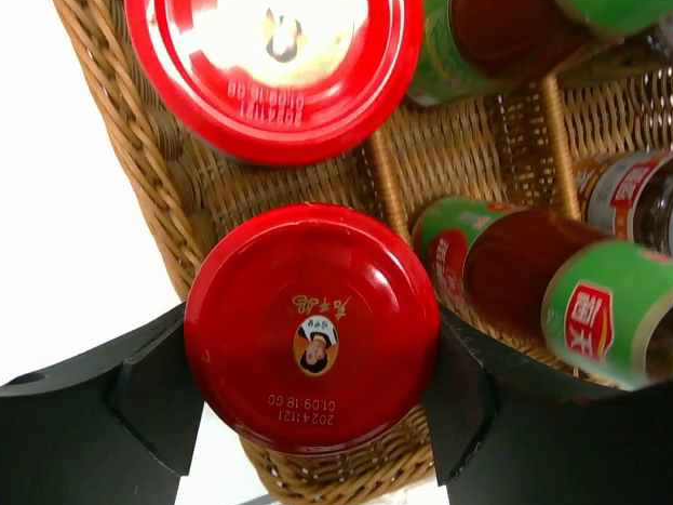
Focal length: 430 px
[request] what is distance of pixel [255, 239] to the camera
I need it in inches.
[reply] Pixel [255, 239] sits about 4.0 in away.
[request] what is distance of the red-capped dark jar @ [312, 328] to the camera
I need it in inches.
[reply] The red-capped dark jar @ [312, 328] sits about 4.2 in away.
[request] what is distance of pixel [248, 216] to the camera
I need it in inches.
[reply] Pixel [248, 216] sits about 9.2 in away.
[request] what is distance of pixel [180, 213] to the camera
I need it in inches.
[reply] Pixel [180, 213] sits about 7.0 in away.
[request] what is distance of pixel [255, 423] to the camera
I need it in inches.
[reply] Pixel [255, 423] sits about 4.2 in away.
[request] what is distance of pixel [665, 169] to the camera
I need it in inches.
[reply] Pixel [665, 169] sits about 7.6 in away.
